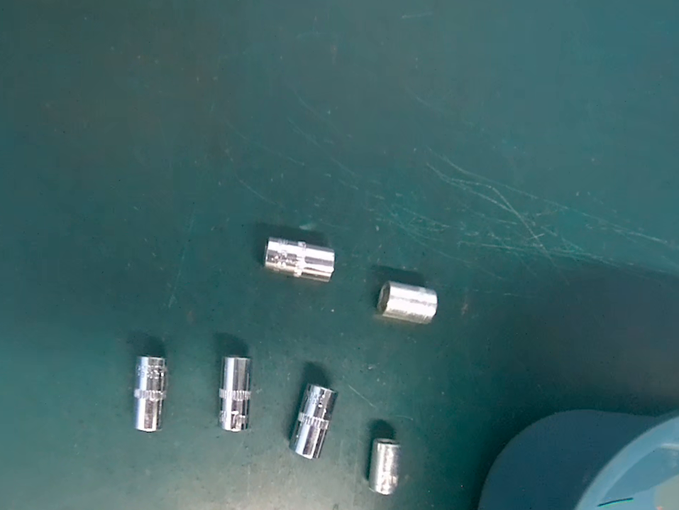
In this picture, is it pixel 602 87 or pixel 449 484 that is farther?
pixel 602 87

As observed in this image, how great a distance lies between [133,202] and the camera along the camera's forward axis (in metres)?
0.17

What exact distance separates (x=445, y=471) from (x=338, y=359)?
6.3 centimetres

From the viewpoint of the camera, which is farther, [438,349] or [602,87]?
[602,87]

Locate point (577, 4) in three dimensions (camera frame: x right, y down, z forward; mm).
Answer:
(90, -88, 217)

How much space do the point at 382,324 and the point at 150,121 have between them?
0.367ft

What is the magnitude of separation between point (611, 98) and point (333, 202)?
120 mm

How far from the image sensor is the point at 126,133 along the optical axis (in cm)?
17.1

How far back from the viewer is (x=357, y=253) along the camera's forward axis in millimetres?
189

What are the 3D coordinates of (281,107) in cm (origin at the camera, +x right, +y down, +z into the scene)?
(-2.3, -4.9, 18.6)

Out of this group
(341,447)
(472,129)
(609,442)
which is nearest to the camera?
(609,442)

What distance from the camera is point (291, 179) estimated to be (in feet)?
0.61

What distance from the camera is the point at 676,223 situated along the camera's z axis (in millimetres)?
222

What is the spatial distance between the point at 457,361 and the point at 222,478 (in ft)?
0.34

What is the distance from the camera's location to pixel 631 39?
22.2 cm

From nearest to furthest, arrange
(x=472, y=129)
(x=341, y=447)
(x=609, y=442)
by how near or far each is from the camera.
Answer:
(x=609, y=442) < (x=341, y=447) < (x=472, y=129)

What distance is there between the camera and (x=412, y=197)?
0.20 meters

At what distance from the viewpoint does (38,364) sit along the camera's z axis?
0.16 metres

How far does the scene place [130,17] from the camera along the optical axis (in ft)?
0.57

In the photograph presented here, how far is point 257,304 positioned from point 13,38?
120 millimetres

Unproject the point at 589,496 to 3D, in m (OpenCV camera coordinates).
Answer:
(0.070, 0.064, 0.136)

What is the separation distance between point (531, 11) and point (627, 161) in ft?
0.22
